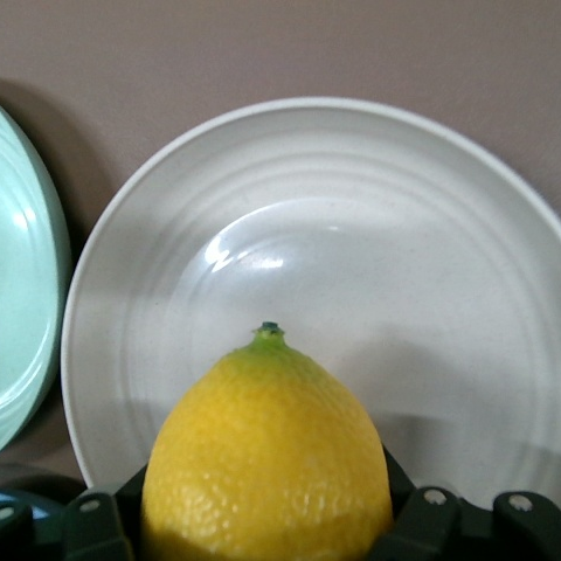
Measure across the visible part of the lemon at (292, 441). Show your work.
Real size: about 5.6 cm
Edges: (156, 441), (380, 441)
Size in pixels = 380 - 156 = 224 px
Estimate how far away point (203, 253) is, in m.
0.185
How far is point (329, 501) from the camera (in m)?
0.095
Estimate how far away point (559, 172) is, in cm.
14.9
